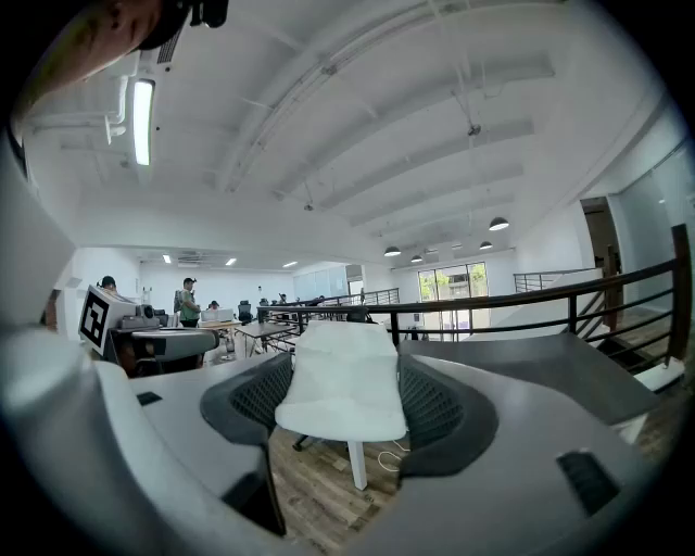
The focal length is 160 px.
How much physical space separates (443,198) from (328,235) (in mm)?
3730

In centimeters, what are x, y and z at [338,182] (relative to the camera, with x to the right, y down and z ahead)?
(-21.6, -243.3, 380.4)

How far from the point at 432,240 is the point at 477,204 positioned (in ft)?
8.398

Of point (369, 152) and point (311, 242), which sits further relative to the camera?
point (311, 242)

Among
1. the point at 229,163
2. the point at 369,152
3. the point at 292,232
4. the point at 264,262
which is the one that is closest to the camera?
the point at 229,163

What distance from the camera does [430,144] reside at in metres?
2.550

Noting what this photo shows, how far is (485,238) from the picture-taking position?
5.406 meters

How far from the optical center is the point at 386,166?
3.284m

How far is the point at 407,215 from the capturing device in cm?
540.8

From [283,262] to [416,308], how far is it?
590.1 cm

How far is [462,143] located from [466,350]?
382.5cm

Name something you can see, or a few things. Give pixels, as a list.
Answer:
- tissue (344, 383)

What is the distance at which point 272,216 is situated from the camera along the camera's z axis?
374.8 cm

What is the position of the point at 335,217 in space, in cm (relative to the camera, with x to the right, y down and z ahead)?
(-39.4, -205.4, 528.5)

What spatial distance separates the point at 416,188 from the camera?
159.44 inches

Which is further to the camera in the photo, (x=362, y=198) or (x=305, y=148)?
(x=362, y=198)

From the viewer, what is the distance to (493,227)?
3.253 metres

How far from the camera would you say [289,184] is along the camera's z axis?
3.422 meters
